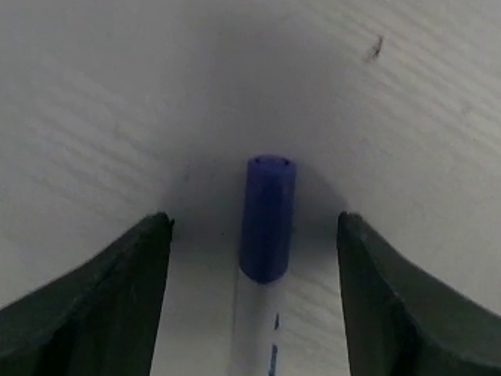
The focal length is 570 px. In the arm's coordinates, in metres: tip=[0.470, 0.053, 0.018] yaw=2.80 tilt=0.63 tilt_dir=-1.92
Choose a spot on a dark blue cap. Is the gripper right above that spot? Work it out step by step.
Dark blue cap: at (266, 213)
Where the gripper would land: (255, 224)
Gap right in the image ≈ 0.003 m
Gap up in the image ≈ 0.004 m
Image right, in the arm's axes = (cos(yaw), sin(yaw)) = (cos(2.80), sin(2.80)) = (-0.942, 0.335)
Image up, in the arm's axes = (-sin(yaw), cos(yaw)) = (-0.335, -0.942)
Move = gap right · image right + gap up · image up = 0.003 · (-0.942, 0.335) + 0.004 · (-0.335, -0.942) = (-0.004, -0.003) m
Goal = tip + move = (0.470, 0.053) + (-0.004, -0.003) = (0.466, 0.050) m
Distance to move = √((-0.004)² + (-0.003)²) = 0.005 m
Lined up (within 0.02 m)? 0.005 < 0.02, so yes
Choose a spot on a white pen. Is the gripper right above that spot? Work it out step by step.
White pen: at (254, 375)
Where the gripper would land: (255, 224)
Gap right in the image ≈ 0.000 m
Gap up in the image ≈ -0.047 m
Image right, in the arm's axes = (cos(yaw), sin(yaw)) = (cos(2.80), sin(2.80)) = (-0.942, 0.335)
Image up, in the arm's axes = (-sin(yaw), cos(yaw)) = (-0.335, -0.942)
Move = gap right · image right + gap up · image up = 0.000 · (-0.942, 0.335) + (-0.047) · (-0.335, -0.942) = (0.016, 0.044) m
Goal = tip + move = (0.470, 0.053) + (0.016, 0.044) = (0.486, 0.097) m
Distance to move = √(0.016² + 0.044²) = 0.047 m
Lined up (within 0.02 m)? 0.047 ≥ 0.02, so no
